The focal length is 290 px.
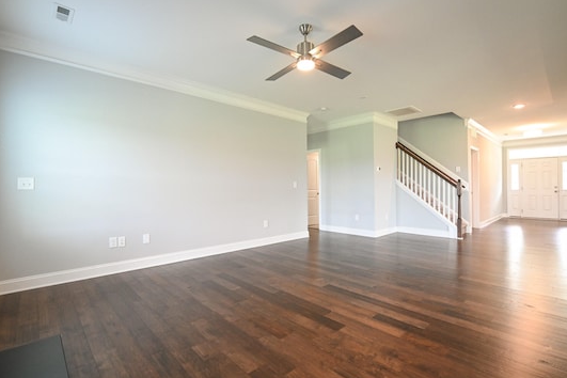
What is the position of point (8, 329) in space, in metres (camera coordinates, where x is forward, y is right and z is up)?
(2.31, -2.19, -1.12)

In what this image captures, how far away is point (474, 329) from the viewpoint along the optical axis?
2167 millimetres

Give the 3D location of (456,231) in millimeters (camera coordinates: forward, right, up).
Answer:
(5870, 3580, -872)

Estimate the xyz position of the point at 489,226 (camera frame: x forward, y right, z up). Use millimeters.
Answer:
(7349, 5346, -983)

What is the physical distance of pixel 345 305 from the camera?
8.66ft

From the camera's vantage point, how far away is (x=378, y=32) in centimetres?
287

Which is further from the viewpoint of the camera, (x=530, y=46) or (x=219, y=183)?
(x=219, y=183)

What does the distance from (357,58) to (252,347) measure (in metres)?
3.23

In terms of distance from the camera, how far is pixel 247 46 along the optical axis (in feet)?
10.5

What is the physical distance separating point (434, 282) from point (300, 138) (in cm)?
384

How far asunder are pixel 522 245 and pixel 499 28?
163 inches

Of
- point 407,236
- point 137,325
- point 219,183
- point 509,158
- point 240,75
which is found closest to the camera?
point 137,325

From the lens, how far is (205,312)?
2.57 meters

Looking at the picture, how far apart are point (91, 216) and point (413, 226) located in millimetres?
6171

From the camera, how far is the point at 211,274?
11.9 ft

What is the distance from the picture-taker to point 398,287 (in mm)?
3080

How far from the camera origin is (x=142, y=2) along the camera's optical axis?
2460mm

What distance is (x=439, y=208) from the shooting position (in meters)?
6.32

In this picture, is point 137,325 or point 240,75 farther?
point 240,75

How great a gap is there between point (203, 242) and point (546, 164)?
1025 cm

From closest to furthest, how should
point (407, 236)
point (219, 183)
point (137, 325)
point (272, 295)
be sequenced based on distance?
point (137, 325) < point (272, 295) < point (219, 183) < point (407, 236)

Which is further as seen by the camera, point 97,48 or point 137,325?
point 97,48

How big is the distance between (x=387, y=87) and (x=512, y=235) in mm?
4490
